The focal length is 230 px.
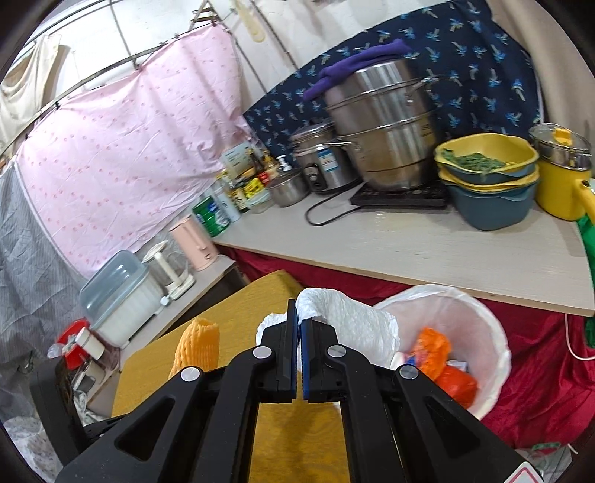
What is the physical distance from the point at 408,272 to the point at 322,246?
0.809ft

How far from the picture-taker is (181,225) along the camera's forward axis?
0.90 m

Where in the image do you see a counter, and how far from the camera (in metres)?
(427, 244), 0.404 metres

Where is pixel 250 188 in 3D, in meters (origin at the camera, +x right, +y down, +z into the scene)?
(-0.255, -0.320, 1.169)

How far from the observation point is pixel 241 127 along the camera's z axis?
1.22 meters

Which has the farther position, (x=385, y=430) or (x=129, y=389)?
(x=129, y=389)

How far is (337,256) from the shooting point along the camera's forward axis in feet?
1.70

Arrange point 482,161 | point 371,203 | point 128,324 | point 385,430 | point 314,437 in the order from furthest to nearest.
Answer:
1. point 128,324
2. point 371,203
3. point 482,161
4. point 314,437
5. point 385,430

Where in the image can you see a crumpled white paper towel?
[349, 326]

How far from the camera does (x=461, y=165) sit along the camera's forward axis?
1.208 feet

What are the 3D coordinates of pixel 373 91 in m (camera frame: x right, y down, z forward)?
(0.151, -0.323, 0.372)

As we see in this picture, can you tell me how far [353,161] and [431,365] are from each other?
50.0 cm

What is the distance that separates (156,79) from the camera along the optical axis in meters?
0.81

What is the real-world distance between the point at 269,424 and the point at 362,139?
59.3cm

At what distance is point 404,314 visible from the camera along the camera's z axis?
35.9 centimetres

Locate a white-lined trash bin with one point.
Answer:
[494,335]

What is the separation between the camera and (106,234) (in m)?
0.81

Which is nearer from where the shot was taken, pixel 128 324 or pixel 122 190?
pixel 128 324

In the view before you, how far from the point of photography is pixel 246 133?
4.105 ft

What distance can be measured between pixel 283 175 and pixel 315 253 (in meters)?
0.48
